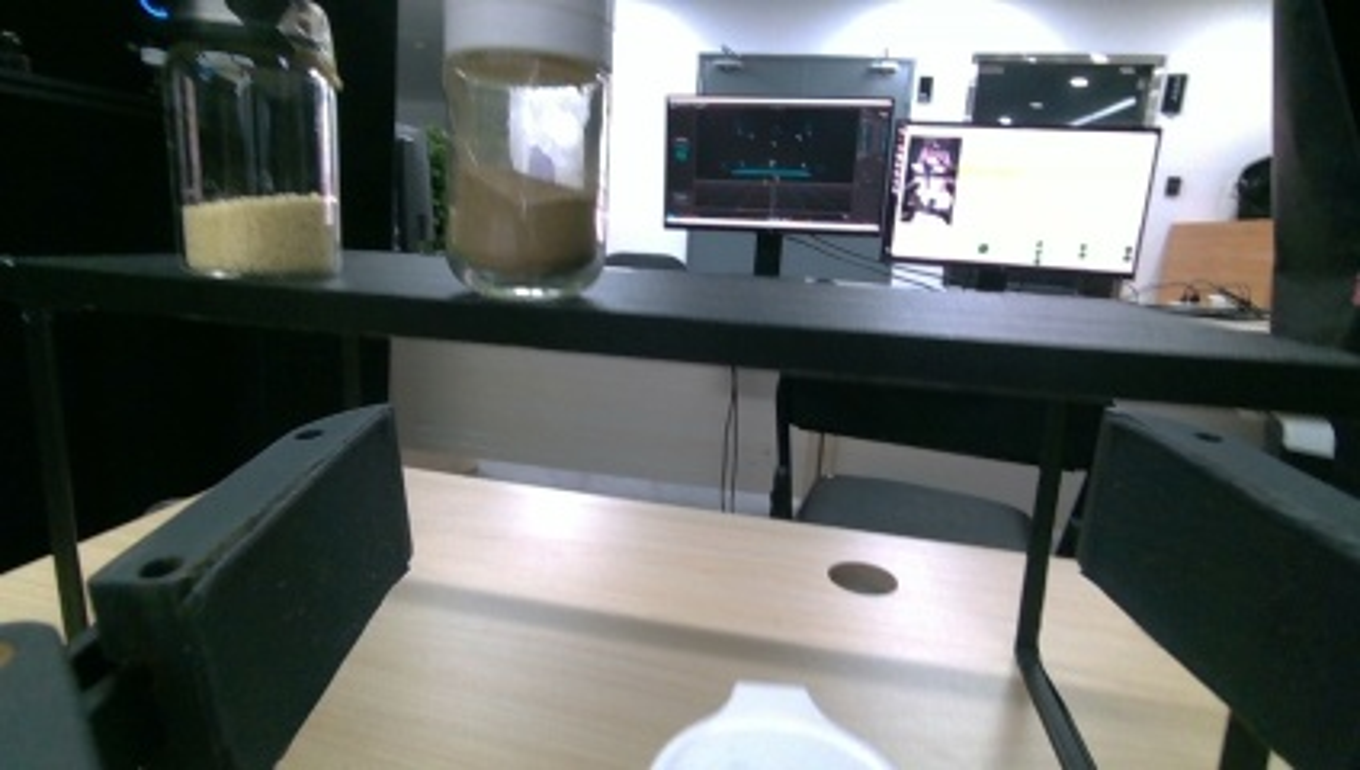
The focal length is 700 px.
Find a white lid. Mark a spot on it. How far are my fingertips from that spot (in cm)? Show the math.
Where the fingertips would meet: at (732, 422), depth: about 11.2 cm
White lid: at (501, 30), depth: about 22.2 cm
Forward = object depth - fingertip depth = 22.2 - 11.2 = 11.0 cm
Right of the fingertips: about -6.5 cm
Down from the fingertips: about -11.9 cm
Total distance = sqrt(forward^2 + right^2 + down^2) = sqrt(11.0^2 + (-6.5)^2 + (-11.9)^2) = 17.5 cm
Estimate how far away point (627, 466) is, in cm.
174.5
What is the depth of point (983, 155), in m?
1.694
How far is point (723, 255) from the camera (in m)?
4.588
